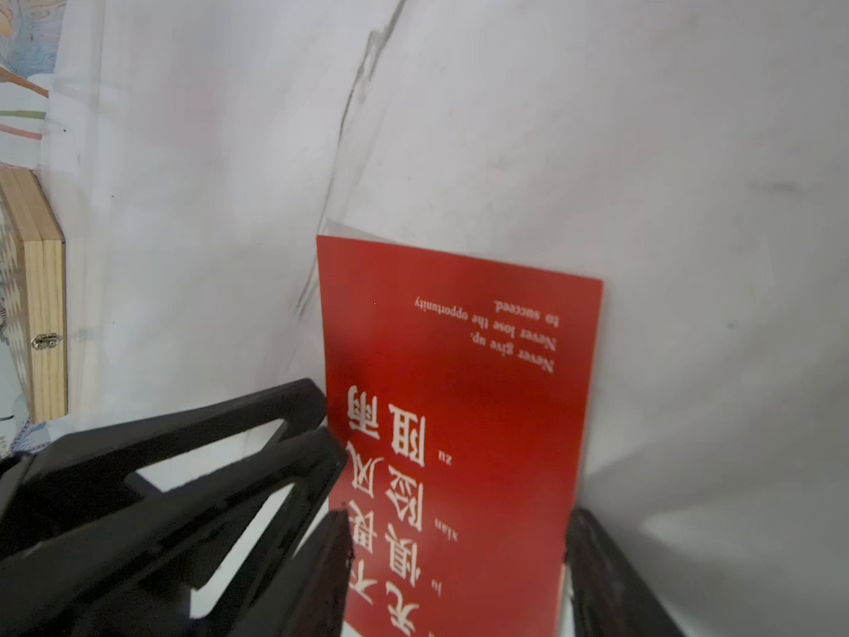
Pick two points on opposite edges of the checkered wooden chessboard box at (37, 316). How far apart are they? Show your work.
Actual size ≈ 25.5 cm
Opposite edges: (24, 168), (47, 420)
Apparent size = sqrt((47 - 24)^2 + (420 - 168)^2) = 253 px
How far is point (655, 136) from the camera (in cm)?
7.7
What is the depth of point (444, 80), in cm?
10.3
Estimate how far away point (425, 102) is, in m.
0.107
